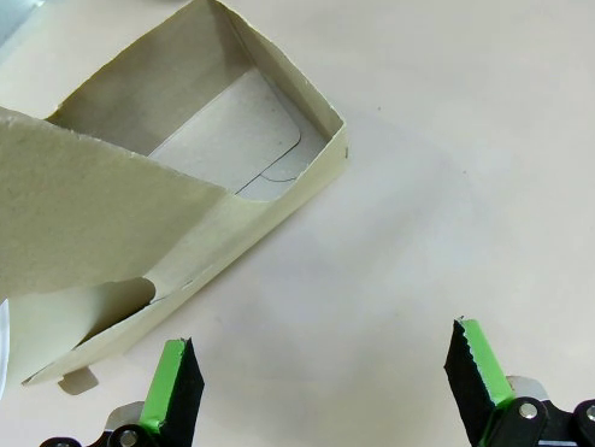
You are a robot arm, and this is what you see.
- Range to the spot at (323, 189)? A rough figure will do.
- 10 in.
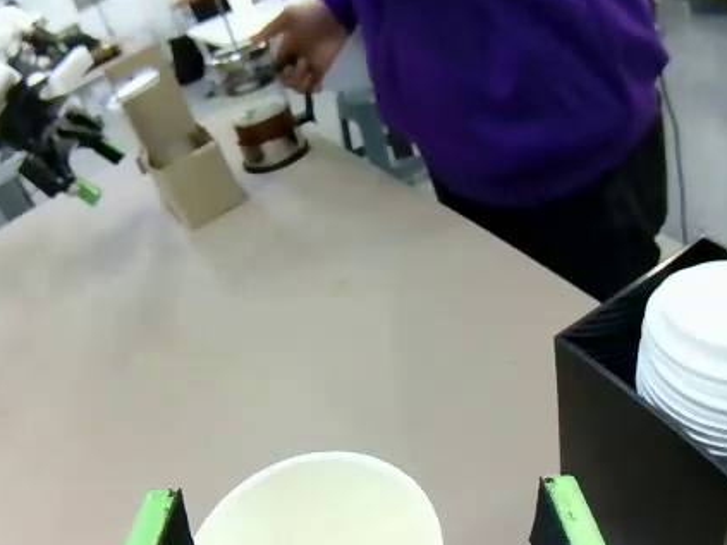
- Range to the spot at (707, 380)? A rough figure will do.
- 9 in.
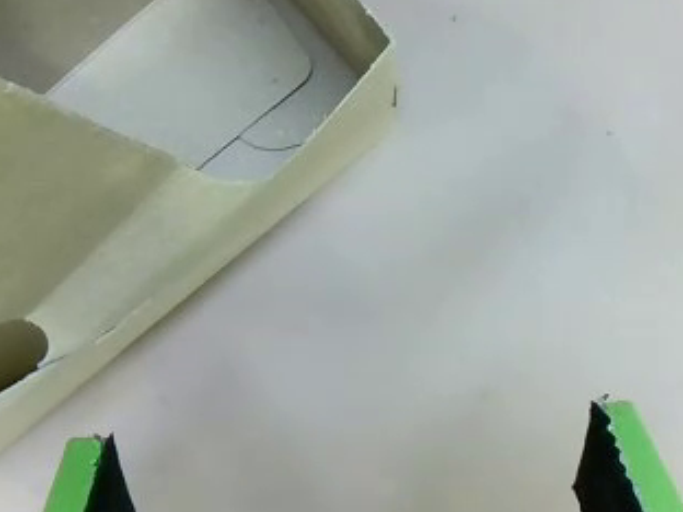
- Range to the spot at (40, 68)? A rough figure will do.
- 9 in.
